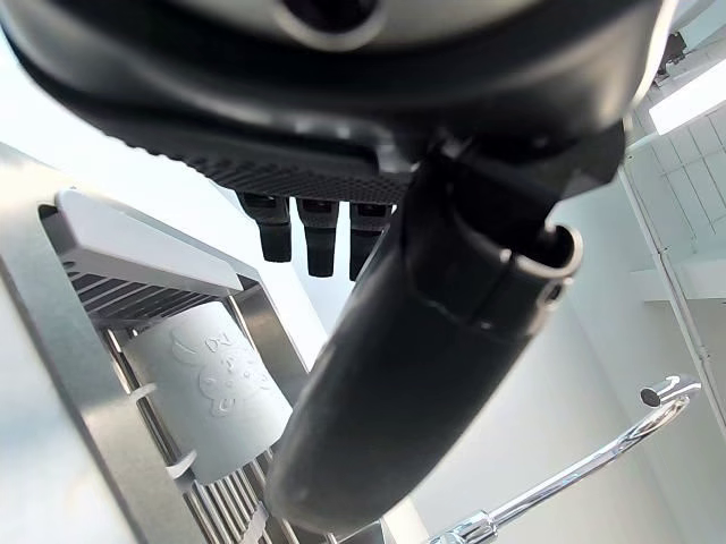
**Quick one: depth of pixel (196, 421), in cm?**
It's 26.2 cm away.

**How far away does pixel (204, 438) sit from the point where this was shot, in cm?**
Pixel (204, 438) sits about 26.1 cm away.

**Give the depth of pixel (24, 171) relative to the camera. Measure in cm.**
I'd estimate 15.6 cm.

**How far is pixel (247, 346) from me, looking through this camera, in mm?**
Approximately 310 mm.

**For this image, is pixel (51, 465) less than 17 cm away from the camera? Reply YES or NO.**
YES

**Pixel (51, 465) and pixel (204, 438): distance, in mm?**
~175 mm

